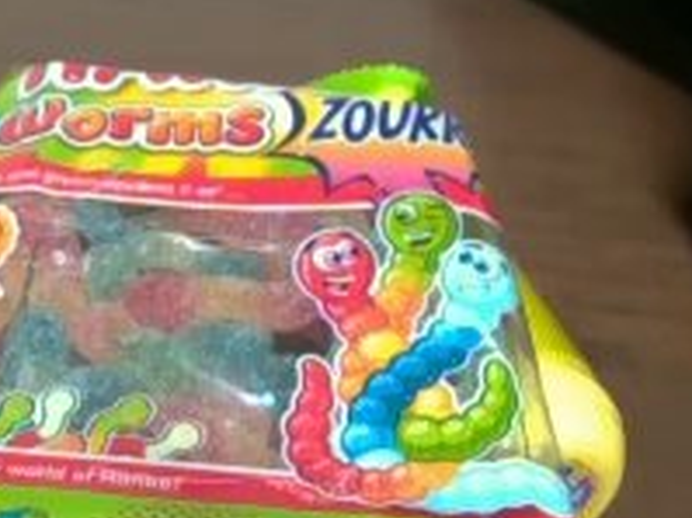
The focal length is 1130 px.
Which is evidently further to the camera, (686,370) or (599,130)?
(599,130)

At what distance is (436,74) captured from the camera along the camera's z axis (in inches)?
17.64

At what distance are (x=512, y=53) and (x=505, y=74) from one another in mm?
18

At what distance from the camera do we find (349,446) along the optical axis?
0.205m

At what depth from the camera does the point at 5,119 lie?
262 mm

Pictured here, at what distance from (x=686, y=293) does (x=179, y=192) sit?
186mm

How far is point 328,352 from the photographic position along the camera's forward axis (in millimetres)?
220

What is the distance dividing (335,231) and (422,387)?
1.70 inches

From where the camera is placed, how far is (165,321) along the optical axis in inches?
8.74

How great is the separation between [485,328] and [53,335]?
0.272 ft

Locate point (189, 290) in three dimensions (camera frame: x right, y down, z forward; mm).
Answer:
(-32, 6, 229)

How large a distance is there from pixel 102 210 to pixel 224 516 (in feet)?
0.267

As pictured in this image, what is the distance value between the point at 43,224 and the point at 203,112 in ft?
0.166

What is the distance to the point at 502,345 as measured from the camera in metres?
0.222

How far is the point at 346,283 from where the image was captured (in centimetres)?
23.3

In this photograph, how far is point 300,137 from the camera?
26.2 cm

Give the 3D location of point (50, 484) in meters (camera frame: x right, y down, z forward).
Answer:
(-0.052, 0.040, 0.192)

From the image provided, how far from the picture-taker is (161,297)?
227mm

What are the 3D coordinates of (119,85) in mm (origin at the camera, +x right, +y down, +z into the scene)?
(-55, -42, 273)
